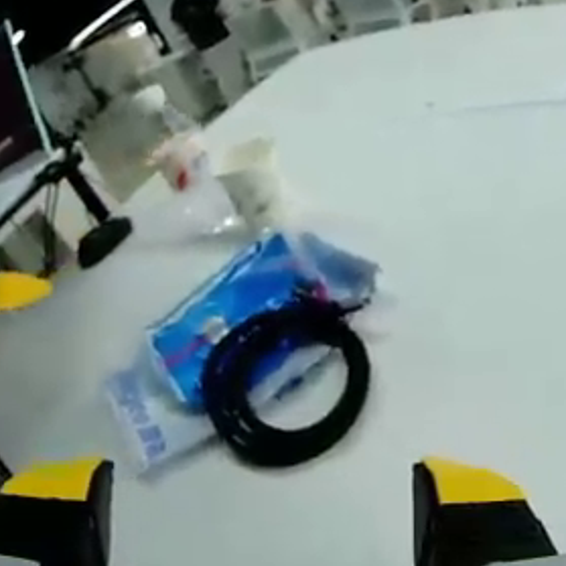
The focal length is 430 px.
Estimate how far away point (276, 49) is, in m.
2.662
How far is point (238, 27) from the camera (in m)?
2.677
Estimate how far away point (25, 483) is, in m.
0.083
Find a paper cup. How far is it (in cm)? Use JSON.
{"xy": [246, 171], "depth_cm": 37.5}
